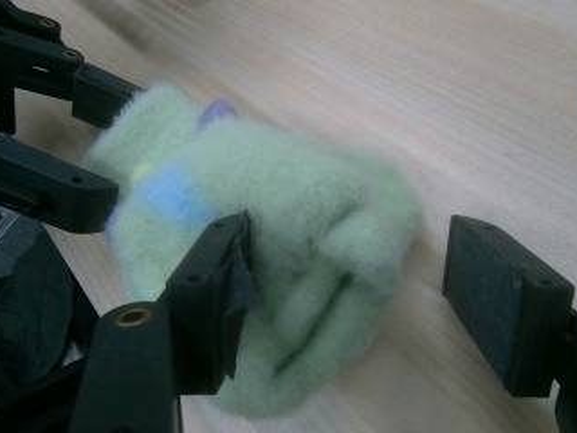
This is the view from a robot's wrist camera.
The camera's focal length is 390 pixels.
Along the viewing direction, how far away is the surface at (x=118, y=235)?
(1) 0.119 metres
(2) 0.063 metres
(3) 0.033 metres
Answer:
1
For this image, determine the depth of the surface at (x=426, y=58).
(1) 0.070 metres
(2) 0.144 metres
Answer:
2
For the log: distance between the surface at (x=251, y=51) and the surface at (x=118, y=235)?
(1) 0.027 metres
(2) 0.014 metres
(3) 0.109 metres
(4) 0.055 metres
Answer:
3
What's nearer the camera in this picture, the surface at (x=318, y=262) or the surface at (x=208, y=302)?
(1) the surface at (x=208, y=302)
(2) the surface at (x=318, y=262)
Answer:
1
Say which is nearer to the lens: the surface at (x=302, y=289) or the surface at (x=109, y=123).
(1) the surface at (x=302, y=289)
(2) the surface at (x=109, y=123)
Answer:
1
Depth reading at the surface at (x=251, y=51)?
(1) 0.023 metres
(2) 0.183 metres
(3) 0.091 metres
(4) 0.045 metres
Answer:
2
